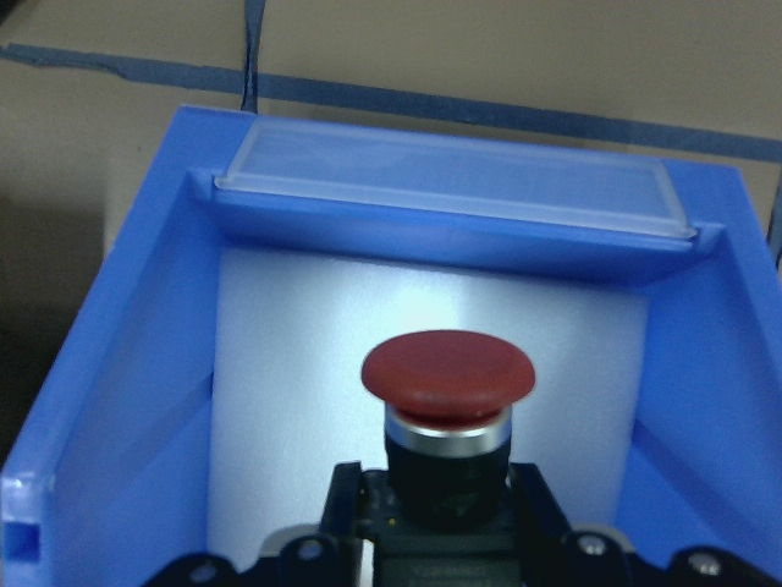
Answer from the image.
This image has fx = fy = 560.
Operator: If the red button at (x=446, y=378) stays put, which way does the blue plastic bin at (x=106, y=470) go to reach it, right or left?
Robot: Right.
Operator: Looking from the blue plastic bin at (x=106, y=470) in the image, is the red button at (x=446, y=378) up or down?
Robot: Up.
